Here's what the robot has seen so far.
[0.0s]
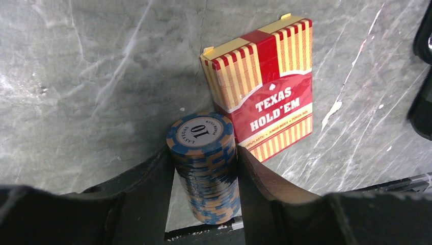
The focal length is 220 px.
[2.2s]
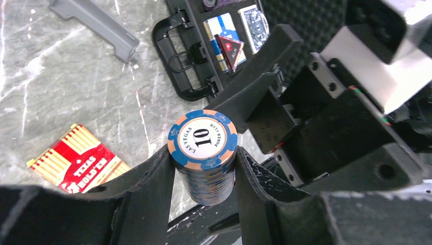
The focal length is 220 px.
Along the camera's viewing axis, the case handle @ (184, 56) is 373 millimetres out.
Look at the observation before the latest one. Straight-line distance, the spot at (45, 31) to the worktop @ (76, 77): 22 millimetres.
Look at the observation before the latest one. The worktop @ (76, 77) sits 108 millimetres from the camera.
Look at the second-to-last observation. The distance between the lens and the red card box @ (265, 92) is 137 millimetres.
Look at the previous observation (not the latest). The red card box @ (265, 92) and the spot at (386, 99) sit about 194 millimetres from each other.
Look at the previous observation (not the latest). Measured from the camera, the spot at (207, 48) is 125 millimetres away.
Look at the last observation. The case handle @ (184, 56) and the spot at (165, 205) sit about 305 millimetres from each other.
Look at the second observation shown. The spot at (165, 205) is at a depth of 111 millimetres.
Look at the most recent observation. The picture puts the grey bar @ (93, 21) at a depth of 284 millimetres.
